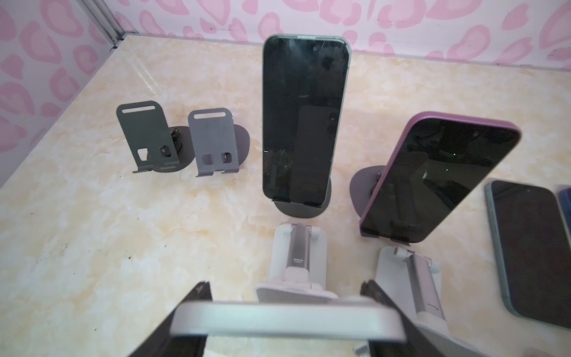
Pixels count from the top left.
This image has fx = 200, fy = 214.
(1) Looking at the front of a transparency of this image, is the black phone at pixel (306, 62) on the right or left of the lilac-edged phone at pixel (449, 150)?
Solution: Left.
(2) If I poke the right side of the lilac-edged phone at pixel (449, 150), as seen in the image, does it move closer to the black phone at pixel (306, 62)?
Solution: Yes.
